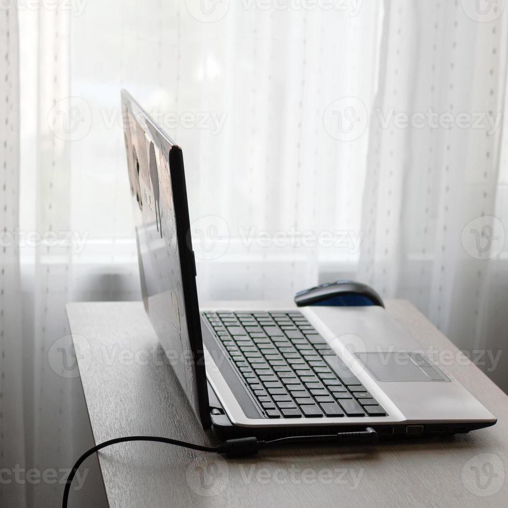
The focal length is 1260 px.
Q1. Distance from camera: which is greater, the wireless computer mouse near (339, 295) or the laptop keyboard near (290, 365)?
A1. wireless computer mouse

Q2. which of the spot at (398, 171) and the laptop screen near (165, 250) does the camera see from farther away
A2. spot at (398, 171)

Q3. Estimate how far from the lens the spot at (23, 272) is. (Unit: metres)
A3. 1.58

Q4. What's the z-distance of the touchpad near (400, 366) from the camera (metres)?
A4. 1.16

